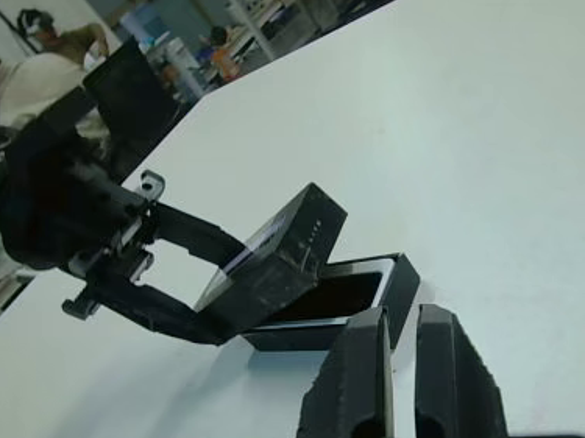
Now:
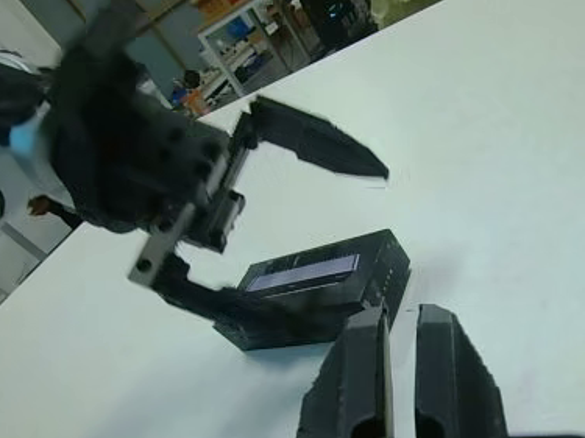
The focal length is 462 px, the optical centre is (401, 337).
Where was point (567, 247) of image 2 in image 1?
out of view
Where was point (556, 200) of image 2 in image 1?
[580, 206]
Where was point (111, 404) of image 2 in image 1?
[131, 395]
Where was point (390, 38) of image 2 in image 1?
[417, 1]
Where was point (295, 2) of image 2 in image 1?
out of view
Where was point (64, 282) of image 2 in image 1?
hidden
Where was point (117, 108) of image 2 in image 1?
moved
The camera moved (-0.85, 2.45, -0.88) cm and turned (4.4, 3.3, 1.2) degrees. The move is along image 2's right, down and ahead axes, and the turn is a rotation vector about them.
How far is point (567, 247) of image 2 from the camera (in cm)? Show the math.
In image 1: out of view, so can't triangulate
Estimated depth ≈ 21.8 cm
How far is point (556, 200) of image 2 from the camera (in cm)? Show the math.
In image 1: (580, 206)
Lens distortion: small
Without the rotation = (580, 206) rotated by (-4.4, -3.3, -1.2) degrees = (545, 243)
Disparity in y = 243 - 200 = 43 px
Pixels from centre = 243 - 337 = -94 px
Depth = (focal length * move down - pixels from centre * move ahead) / disparity = (462 * 2.45 - (-94) * (-0.88)) / 43 = (1131.9 - 82.72) / 43 = 1049.18 / 43 = 24.4 cm
